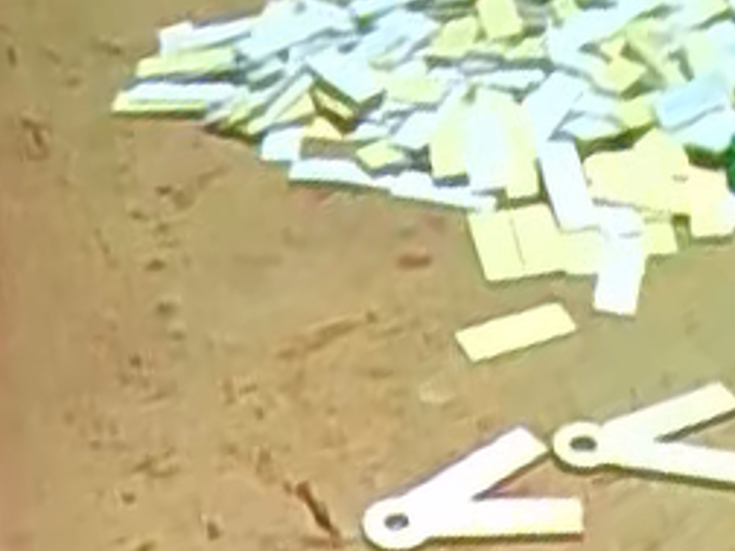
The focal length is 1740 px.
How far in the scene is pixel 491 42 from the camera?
49.8 cm

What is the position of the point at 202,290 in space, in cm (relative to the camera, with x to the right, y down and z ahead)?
(-4.1, 0.4, 44.1)

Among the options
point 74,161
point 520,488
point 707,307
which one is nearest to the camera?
point 520,488

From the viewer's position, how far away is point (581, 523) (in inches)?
14.53

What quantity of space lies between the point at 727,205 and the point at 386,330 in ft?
0.325

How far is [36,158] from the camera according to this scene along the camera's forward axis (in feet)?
1.592

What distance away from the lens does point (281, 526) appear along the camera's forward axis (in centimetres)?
37.1

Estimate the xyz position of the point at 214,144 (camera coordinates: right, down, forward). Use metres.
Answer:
(-0.041, -0.036, 0.486)

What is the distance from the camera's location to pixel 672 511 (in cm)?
37.2

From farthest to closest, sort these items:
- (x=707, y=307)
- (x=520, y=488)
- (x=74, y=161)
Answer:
1. (x=74, y=161)
2. (x=707, y=307)
3. (x=520, y=488)

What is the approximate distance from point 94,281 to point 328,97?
0.287 ft

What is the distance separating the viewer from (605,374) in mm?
404

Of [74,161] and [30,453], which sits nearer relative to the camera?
[30,453]

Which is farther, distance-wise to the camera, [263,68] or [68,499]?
[263,68]

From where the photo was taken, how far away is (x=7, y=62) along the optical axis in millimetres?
538

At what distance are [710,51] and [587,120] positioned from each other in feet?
0.194

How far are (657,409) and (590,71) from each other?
12.4cm

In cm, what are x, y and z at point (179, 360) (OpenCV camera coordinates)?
(-4.4, 2.0, 41.5)

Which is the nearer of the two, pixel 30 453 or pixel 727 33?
pixel 30 453

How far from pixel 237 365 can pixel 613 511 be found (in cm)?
9.9

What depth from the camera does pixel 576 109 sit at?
0.468 m

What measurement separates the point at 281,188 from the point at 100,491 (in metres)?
0.119

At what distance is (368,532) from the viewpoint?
368 mm
